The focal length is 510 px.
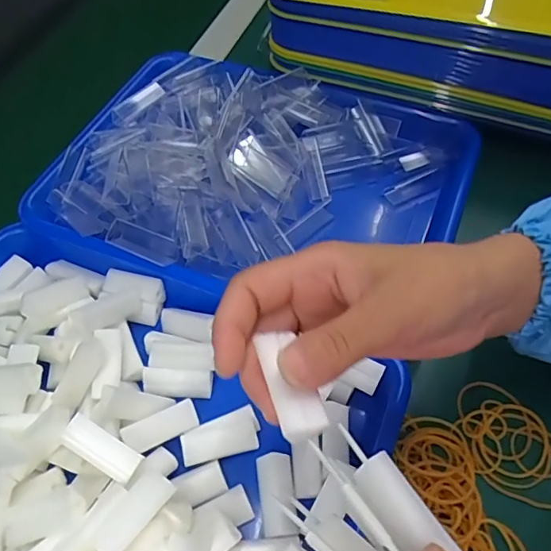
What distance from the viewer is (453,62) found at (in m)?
0.421

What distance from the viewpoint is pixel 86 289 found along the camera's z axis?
0.379m

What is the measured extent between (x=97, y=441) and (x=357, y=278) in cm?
17.3

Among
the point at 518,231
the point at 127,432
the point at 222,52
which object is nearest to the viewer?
the point at 518,231

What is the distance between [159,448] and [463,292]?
20.1 cm

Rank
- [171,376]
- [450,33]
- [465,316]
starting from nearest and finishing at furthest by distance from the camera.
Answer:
[465,316]
[171,376]
[450,33]

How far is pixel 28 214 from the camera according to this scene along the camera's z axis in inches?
15.87

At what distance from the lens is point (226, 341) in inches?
8.48

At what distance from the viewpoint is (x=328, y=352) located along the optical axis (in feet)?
0.658

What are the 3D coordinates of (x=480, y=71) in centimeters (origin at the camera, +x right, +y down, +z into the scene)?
(16.8, -16.8, 41.9)

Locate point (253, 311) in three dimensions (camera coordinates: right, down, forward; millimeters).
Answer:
(-10, 16, 225)

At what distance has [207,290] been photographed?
0.361 meters

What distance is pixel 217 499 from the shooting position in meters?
0.298

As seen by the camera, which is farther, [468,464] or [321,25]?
[321,25]

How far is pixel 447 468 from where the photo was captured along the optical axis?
0.307 m

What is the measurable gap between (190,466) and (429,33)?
370 millimetres

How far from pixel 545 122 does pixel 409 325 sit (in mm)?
317

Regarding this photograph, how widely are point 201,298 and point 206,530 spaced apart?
0.154m

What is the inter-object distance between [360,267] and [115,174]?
0.283m

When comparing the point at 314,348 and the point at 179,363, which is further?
the point at 179,363

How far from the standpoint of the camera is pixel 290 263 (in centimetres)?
23.0

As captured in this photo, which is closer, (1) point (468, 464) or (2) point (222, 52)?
(1) point (468, 464)

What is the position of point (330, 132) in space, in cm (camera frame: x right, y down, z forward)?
(4.8, -12.6, 44.9)
